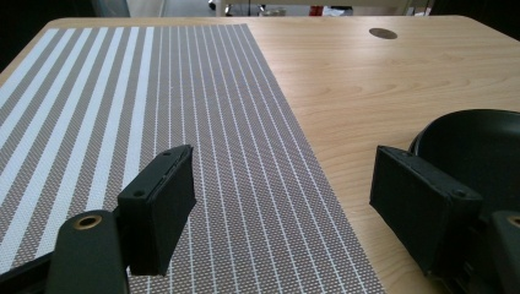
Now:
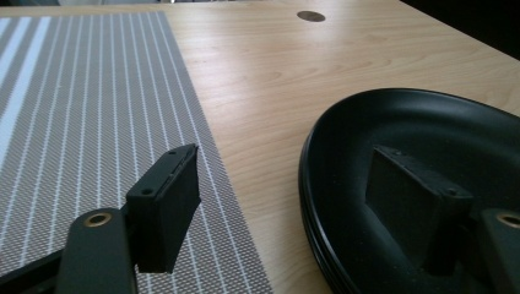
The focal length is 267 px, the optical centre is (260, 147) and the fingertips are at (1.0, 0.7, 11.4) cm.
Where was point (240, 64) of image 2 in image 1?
[323, 77]
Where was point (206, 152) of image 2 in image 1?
[304, 155]
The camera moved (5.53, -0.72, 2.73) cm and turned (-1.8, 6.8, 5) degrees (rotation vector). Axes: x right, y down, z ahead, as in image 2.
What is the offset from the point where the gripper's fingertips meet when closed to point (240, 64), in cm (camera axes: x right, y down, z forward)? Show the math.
Match in image 1: (323, 77)
Lens distortion: small
Corrected for the turn = (323, 77) rotated by (1.8, -6.8, -5) degrees = (284, 66)
Shift in x = 284 - 240 = 44 px
Pixels from centre = 284 - 260 = 24 px
Depth = (focal length * move right - pixels from centre * move ahead) / shift = (267 * 5.53 - 24 * 2.73) / 44 = (1476.51 - 65.52) / 44 = 1410.99 / 44 = 32.1 cm
Right of the camera = (x - centre x) * depth / focal length = (240 - 260) * 32.1 / 267 = -2.4 cm
Down from the camera = (y - centre y) * depth / focal length = (64 - 147) * 32.1 / 267 = -10.0 cm
Offset = (right, down, depth) - fingertips = (-2.4, -10.0, 32.1) - (1.0, 0.7, 11.4) = (-3.4, -10.7, 20.7) cm
Would closing now pinch that exact spot? no
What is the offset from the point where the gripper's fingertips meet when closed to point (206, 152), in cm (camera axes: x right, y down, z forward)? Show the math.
Match in image 1: (304, 155)
Lens distortion: small
Corrected for the turn = (304, 155) rotated by (1.8, -6.8, -5) degrees = (272, 144)
Shift in x = 272 - 206 = 66 px
Pixels from centre = 272 - 260 = 12 px
Depth = (focal length * move right - pixels from centre * move ahead) / shift = (267 * 5.53 - 12 * 2.73) / 66 = (1476.51 - 32.76) / 66 = 1443.75 / 66 = 21.9 cm
Right of the camera = (x - centre x) * depth / focal length = (206 - 260) * 21.9 / 267 = -4.4 cm
Down from the camera = (y - centre y) * depth / focal length = (152 - 147) * 21.9 / 267 = 0.4 cm
Offset = (right, down, depth) - fingertips = (-4.4, 0.4, 21.9) - (1.0, 0.7, 11.4) = (-5.4, -0.3, 10.5) cm
Would closing now pinch that exact spot? no
